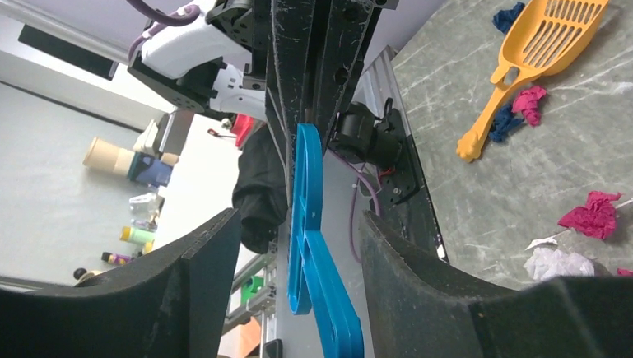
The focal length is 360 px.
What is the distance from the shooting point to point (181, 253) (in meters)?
0.093

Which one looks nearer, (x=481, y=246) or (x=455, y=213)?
(x=481, y=246)

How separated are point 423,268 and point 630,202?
1.200 ft

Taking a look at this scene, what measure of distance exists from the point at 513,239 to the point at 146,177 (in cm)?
285.8

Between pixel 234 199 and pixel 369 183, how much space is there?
0.470 m

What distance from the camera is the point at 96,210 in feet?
8.629

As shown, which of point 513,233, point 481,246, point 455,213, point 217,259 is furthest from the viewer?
point 455,213

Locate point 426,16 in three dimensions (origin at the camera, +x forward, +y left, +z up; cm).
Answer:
(74.0, -23.1, 34.1)

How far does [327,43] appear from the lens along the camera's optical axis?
18.7 cm

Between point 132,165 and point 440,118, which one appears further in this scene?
point 132,165

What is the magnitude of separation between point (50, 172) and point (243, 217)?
2.376 metres

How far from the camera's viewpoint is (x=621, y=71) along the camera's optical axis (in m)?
0.376

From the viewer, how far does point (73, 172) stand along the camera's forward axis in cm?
262.4

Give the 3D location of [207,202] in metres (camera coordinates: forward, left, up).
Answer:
(2.581, 0.795, -0.166)

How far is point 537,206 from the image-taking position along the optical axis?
0.408m

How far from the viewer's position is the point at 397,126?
0.676 meters

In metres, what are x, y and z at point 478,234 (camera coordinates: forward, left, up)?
(0.462, -0.208, -0.072)

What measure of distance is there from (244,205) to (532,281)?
72.8cm

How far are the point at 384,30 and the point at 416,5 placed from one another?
0.278 ft

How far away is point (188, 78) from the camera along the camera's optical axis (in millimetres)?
493

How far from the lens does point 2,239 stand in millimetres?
2330

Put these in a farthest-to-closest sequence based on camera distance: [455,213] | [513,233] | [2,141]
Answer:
[2,141] → [455,213] → [513,233]

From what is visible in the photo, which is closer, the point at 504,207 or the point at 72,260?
the point at 504,207
